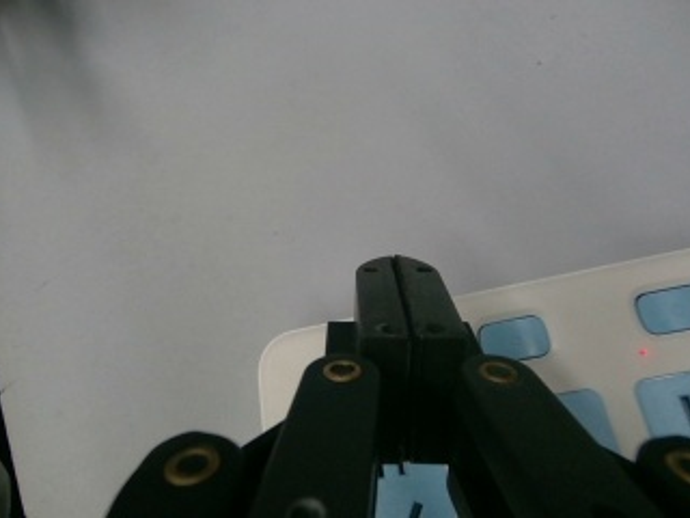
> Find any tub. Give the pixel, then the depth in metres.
I can't see the tub here.
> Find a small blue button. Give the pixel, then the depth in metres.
(514, 335), 0.128 m
